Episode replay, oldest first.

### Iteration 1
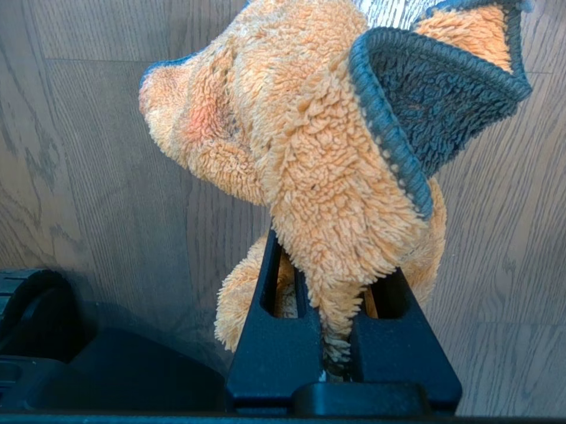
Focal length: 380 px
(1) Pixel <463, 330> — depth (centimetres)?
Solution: 47.0 centimeters.
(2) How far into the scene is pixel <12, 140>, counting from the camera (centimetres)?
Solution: 41.8 centimeters.
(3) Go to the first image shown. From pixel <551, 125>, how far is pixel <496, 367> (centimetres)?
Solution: 31.9 centimeters.
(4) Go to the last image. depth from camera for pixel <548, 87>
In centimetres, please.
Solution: 34.8 centimeters.

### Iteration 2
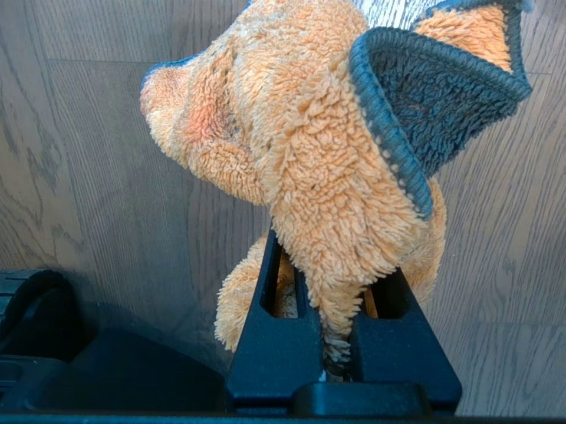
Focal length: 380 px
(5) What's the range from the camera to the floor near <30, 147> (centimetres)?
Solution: 42.3 centimeters.
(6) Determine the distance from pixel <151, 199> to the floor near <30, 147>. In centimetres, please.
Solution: 14.3 centimeters.

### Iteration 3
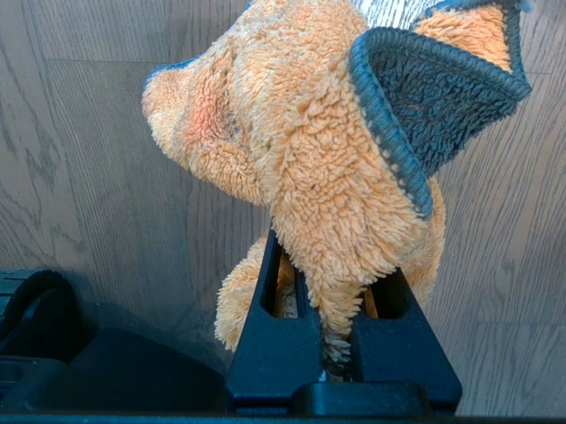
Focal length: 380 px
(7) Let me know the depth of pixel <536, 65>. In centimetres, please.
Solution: 34.3 centimeters.
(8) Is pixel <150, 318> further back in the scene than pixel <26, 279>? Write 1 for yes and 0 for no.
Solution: 1
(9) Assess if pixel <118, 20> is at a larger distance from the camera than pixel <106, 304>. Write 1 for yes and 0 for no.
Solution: 0

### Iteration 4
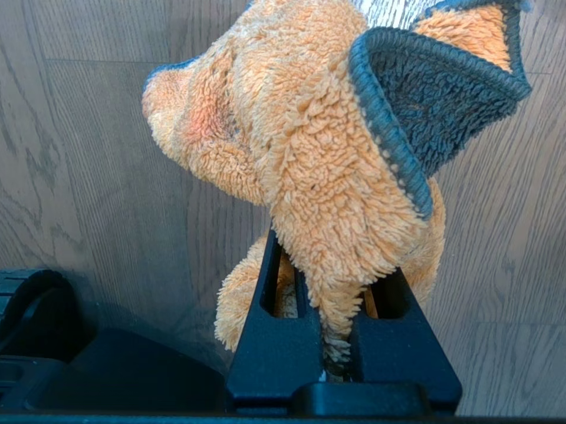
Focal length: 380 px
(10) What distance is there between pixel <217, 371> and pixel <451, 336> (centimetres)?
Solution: 32.4 centimeters.
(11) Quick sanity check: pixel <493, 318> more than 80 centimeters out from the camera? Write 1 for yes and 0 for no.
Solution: 0
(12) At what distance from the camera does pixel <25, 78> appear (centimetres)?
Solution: 39.0 centimeters.

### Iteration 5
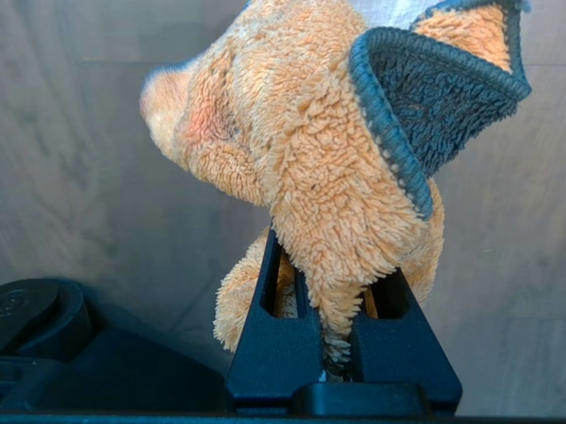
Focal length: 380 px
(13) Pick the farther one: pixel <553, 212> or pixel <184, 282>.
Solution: Pixel <184, 282>.

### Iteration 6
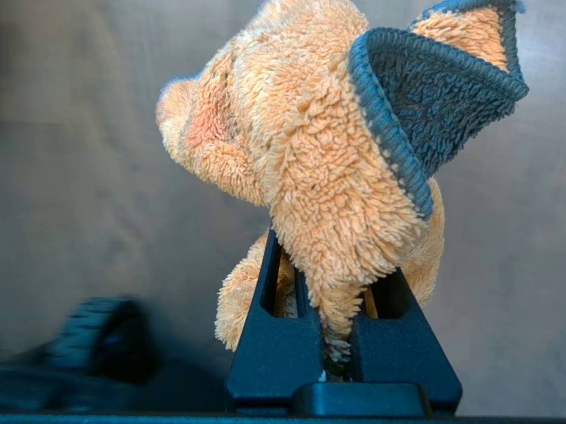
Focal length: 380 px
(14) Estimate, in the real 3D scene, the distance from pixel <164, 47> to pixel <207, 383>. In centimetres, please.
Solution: 44.8 centimeters.
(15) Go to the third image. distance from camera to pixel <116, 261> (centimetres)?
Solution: 47.7 centimeters.
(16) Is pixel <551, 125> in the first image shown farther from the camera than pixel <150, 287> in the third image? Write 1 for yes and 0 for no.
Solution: 0
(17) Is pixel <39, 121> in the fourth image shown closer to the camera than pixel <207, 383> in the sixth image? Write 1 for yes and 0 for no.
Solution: 1
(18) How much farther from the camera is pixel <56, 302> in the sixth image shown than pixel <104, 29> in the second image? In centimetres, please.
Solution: 21.2 centimeters.
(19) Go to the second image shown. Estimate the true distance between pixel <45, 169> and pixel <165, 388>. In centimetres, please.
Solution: 29.3 centimeters.
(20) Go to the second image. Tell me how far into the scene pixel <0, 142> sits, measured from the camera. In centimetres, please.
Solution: 42.2 centimeters.
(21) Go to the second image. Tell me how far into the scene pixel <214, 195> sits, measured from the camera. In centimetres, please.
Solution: 43.1 centimeters.
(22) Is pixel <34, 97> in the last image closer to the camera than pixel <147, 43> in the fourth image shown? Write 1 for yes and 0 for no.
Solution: 0
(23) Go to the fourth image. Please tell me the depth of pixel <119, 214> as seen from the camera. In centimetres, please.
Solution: 45.0 centimeters.
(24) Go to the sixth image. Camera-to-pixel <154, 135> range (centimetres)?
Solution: 46.4 centimeters.
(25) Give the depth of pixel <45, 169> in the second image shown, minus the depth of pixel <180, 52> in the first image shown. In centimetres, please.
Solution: 6.5 centimeters.
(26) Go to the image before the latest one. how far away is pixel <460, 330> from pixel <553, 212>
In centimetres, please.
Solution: 18.3 centimeters.
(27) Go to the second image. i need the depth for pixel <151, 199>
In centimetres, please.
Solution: 43.9 centimeters.
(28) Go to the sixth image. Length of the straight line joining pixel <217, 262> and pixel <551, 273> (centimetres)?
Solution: 40.4 centimeters.
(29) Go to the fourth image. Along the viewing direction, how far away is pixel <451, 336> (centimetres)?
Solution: 47.6 centimeters.
